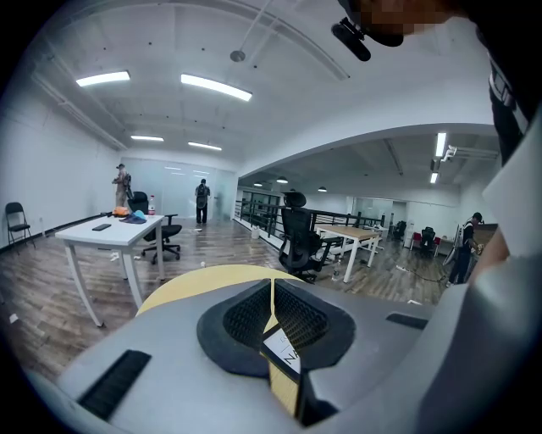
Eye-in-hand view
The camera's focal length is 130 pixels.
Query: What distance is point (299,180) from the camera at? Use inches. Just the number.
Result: 242.4
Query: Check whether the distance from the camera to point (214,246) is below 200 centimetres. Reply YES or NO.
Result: NO
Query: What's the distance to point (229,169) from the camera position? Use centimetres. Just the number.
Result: 561.0
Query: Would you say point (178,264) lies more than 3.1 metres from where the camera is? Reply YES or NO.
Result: NO
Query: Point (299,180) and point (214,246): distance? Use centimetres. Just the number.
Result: 504.1
